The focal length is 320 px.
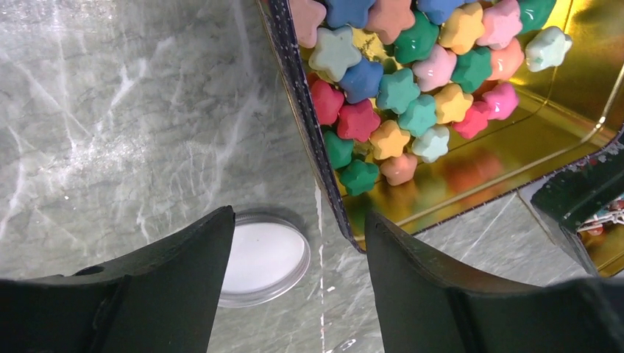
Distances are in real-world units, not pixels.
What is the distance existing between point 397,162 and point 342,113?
0.169 ft

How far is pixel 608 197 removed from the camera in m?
0.23

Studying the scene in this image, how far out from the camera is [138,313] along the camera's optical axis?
0.07 metres

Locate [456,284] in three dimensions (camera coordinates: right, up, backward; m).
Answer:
(0.029, -0.021, -0.063)

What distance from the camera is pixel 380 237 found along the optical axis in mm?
115

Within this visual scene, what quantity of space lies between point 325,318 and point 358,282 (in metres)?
0.06

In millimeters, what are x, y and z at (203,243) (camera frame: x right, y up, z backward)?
(-37, -22, -108)

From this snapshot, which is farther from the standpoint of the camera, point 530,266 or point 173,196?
point 530,266

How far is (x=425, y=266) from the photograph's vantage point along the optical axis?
8.0cm

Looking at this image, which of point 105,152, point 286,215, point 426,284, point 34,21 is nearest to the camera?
point 426,284

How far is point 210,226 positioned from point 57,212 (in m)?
0.11

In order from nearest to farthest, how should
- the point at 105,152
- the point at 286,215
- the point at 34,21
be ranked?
1. the point at 34,21
2. the point at 105,152
3. the point at 286,215

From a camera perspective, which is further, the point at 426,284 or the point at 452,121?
the point at 452,121

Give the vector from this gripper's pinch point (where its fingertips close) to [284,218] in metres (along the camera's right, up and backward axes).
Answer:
(-0.012, -0.009, -0.066)

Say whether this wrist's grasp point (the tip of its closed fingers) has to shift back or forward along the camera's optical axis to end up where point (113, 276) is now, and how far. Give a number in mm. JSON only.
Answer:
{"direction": "back", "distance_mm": 82}

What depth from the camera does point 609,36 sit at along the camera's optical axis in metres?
0.16

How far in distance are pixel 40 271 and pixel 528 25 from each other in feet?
0.99

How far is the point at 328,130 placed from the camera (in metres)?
0.17

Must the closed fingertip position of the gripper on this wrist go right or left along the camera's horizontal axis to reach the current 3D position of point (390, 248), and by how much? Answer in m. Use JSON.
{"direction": "right", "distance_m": 0.031}

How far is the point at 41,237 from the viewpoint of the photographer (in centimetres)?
17.0

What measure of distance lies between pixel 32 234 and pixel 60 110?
0.08 metres

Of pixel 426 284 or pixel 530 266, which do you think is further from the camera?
pixel 530 266

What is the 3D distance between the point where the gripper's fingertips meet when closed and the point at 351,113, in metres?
0.06

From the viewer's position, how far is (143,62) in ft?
0.45

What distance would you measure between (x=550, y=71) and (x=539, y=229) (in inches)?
8.45

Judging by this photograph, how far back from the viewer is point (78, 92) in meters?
0.14

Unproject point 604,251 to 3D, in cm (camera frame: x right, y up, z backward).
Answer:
(32.3, -8.1, -34.5)
